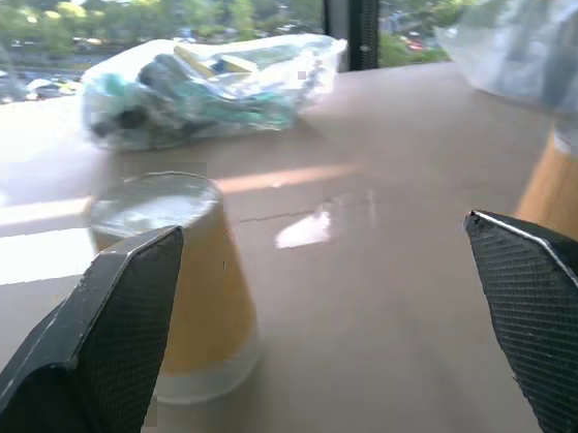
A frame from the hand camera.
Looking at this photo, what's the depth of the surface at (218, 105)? 41.5 centimetres
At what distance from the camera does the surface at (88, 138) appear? 42.4 centimetres
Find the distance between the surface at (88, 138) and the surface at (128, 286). 40.8 centimetres
